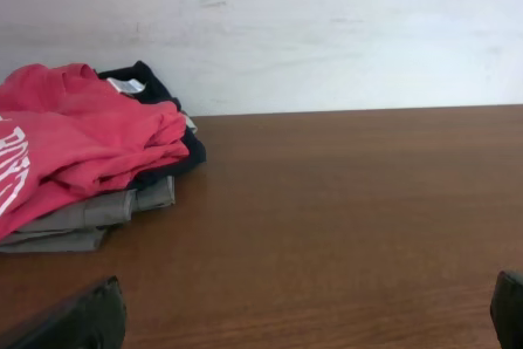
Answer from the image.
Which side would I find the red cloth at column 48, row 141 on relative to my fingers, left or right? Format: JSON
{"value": "left"}
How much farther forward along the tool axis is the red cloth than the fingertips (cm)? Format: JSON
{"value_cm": 25.0}
